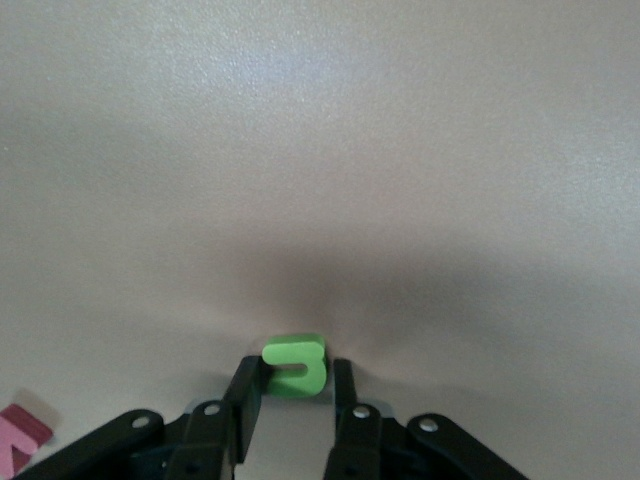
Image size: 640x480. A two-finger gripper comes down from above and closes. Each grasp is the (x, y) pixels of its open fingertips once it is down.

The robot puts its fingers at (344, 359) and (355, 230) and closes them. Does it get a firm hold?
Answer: No

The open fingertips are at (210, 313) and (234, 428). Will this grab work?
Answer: No

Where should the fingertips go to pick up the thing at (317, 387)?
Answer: [[241, 365], [356, 359]]

